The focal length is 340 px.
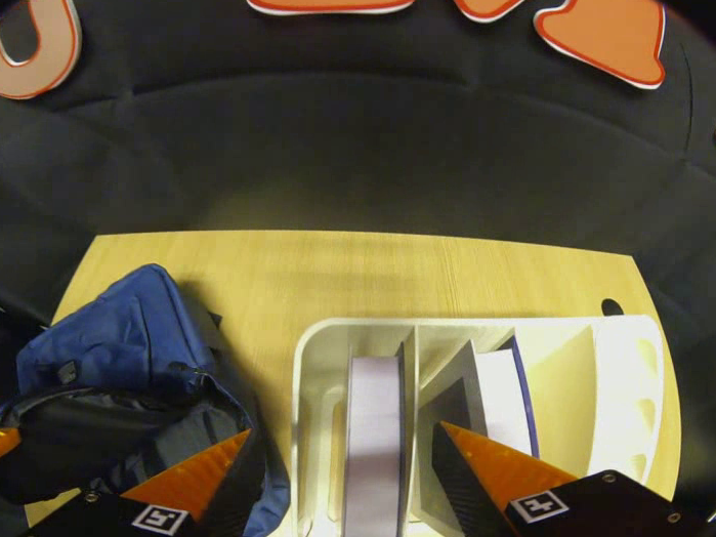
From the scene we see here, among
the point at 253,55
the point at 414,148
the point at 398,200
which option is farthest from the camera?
the point at 398,200

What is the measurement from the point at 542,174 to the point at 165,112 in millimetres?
431

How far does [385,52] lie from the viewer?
21.6 centimetres

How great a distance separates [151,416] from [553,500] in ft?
0.86

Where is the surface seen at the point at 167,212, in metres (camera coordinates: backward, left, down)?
(-0.440, 0.287, -0.104)

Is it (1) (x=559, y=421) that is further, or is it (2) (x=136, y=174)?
(2) (x=136, y=174)

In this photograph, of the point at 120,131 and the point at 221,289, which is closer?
the point at 120,131

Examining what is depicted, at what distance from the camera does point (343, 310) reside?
44.5 cm

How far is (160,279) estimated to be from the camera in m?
0.31

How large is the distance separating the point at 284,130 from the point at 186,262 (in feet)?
0.98

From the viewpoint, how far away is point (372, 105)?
0.28 meters

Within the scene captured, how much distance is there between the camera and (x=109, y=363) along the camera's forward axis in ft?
0.86

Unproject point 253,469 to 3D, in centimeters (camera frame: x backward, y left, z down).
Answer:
(-11.3, 4.4, 9.8)

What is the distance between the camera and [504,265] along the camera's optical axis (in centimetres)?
50.5

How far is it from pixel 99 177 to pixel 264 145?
0.26 meters

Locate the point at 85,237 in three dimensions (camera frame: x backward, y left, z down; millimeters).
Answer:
(-489, 533, -87)

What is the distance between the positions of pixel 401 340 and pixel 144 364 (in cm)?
25.1

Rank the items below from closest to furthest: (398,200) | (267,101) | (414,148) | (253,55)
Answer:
(253,55), (267,101), (414,148), (398,200)

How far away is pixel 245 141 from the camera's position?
1.047 feet

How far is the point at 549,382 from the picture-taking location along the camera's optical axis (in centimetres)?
28.8

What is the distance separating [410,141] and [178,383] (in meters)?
0.36

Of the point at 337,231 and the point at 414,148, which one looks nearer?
the point at 414,148

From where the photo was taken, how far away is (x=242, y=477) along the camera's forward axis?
0.321 ft
